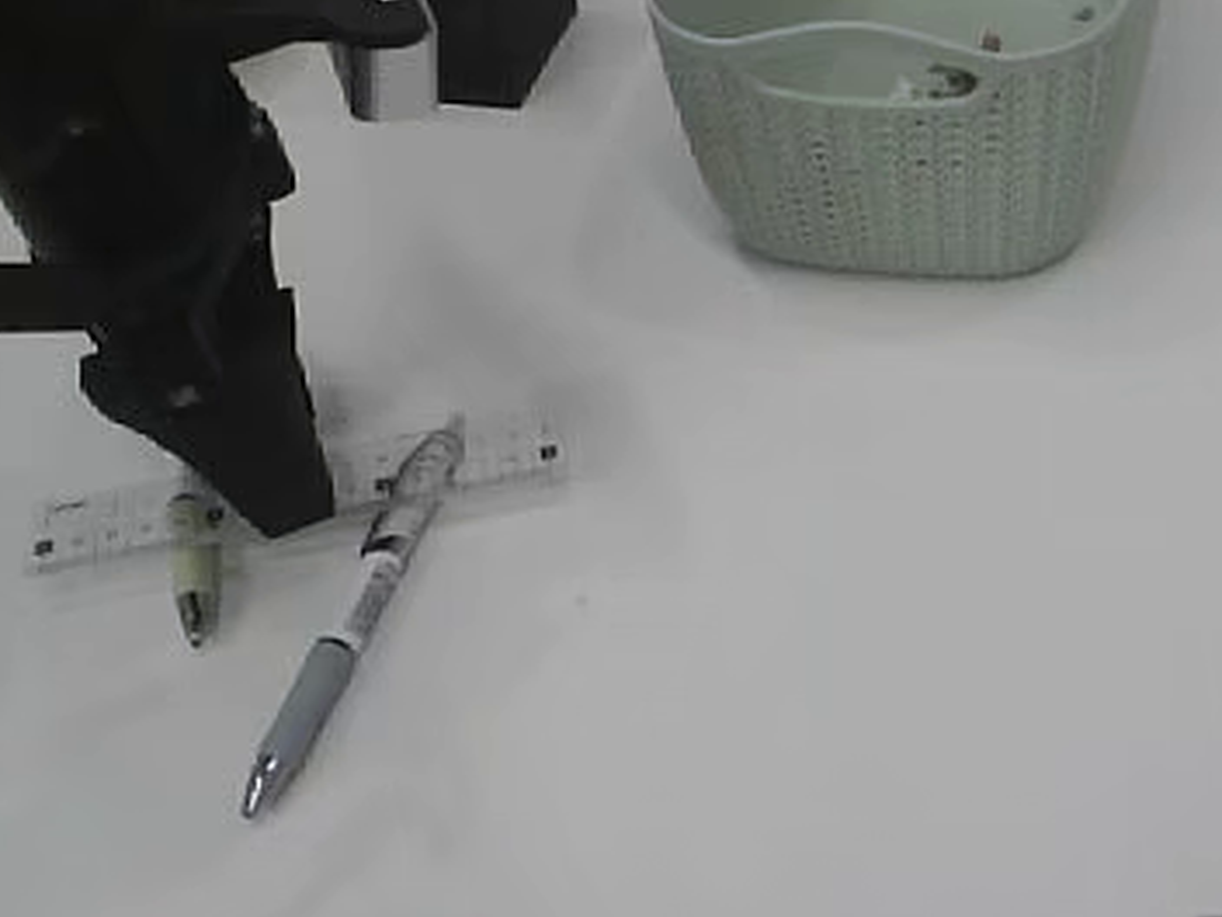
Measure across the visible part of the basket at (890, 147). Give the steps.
Physical size ≈ 14.7 cm
Edge pixels: (664, 64), (1143, 64)
Size in pixels = 1143 - 664 = 479 px
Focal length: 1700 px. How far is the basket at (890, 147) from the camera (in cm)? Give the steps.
Depth = focal length × physical size / size in pixels = 1700 × 14.7 / 479 = 52.2 cm
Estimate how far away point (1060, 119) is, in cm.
50.6
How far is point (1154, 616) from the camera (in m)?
0.470
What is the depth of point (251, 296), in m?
0.443
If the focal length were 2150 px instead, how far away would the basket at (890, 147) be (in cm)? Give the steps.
Depth = focal length × physical size / size in pixels = 2150 × 14.7 / 479 = 66.0 cm
